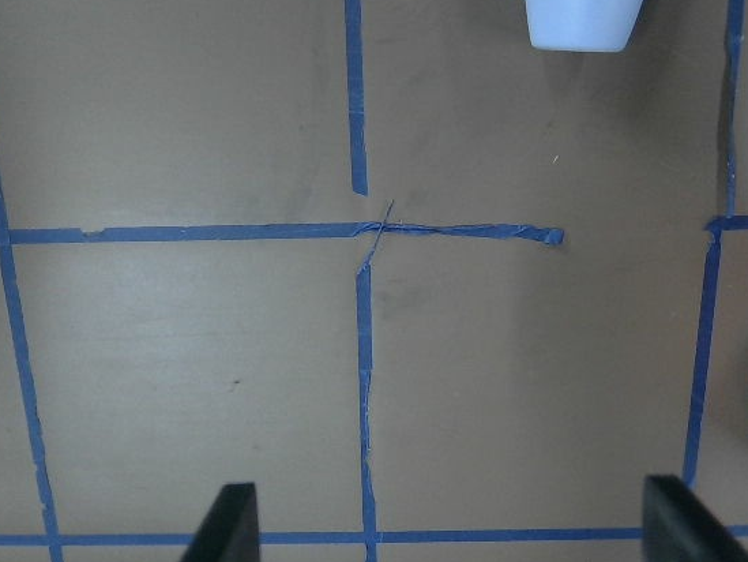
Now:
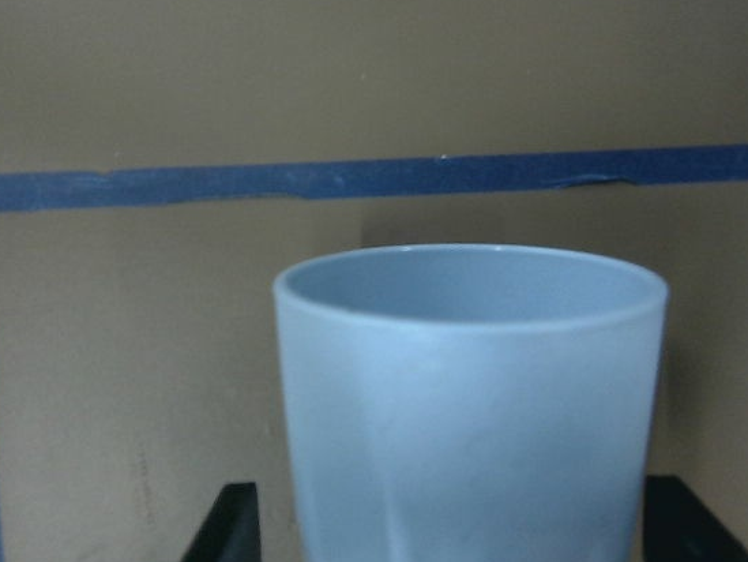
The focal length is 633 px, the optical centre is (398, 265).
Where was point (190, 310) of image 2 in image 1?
out of view
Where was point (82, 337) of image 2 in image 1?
out of view
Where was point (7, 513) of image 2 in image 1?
out of view
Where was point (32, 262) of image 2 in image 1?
out of view
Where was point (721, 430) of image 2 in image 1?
out of view
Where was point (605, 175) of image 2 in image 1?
out of view
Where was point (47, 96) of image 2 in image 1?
out of view
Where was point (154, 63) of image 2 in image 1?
out of view
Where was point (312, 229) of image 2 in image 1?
out of view
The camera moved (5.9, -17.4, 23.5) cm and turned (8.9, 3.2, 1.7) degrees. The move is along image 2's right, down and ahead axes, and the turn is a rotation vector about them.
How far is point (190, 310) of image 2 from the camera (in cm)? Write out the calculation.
Match in image 1: out of view, so can't triangulate
Depth by eye: about 17.1 cm
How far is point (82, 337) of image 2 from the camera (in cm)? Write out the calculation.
Match in image 1: out of view, so can't triangulate
Depth by eye: about 17.0 cm
